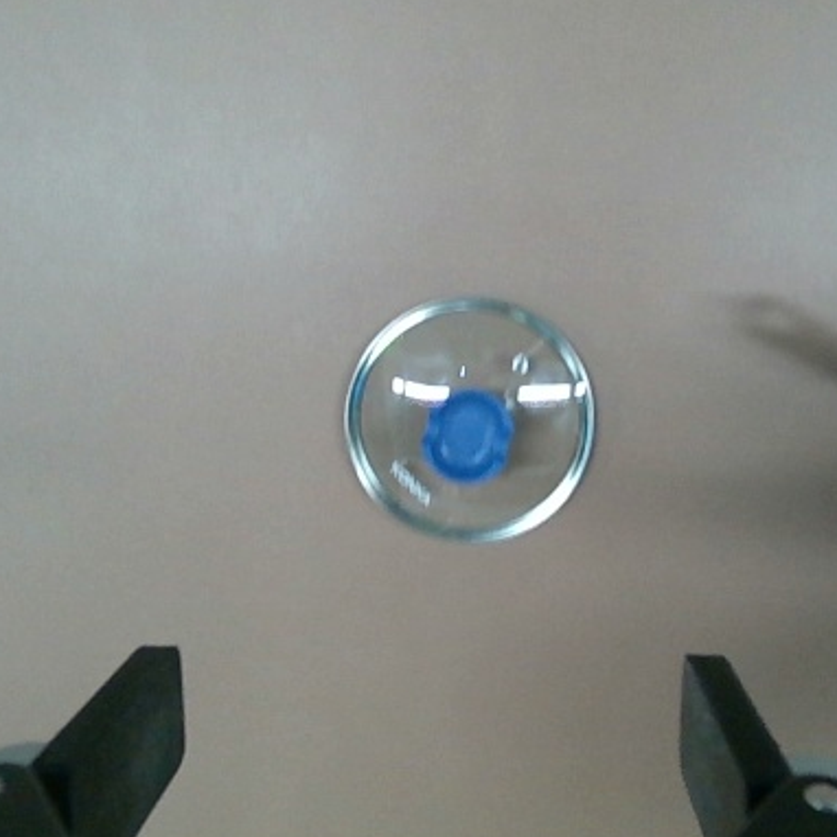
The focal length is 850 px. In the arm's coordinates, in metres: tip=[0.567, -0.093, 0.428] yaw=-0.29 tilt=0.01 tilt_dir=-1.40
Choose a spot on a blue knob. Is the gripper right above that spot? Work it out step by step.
Blue knob: at (467, 437)
Spot straight below the gripper: (468, 420)
Error right in the picture ≈ 0.000 m
Error up in the picture ≈ -0.010 m
Picture right, in the arm's axes = (cos(yaw), sin(yaw)) = (cos(-0.29), sin(-0.29)) = (0.958, -0.286)
Picture up, in the arm's axes = (-sin(yaw), cos(yaw)) = (0.286, 0.958)
Move = error right × picture right + error up × picture up = 0.000 × (0.958, -0.286) + (-0.010) × (0.286, 0.958) = (-0.003, -0.010) m
New position = tip + move = (0.567, -0.093) + (-0.003, -0.010) = (0.564, -0.103) m
Distance to move = √((-0.003)² + (-0.010)²) = 0.010 m
Lined up (within 0.02 m)? 0.010 < 0.02, so yes
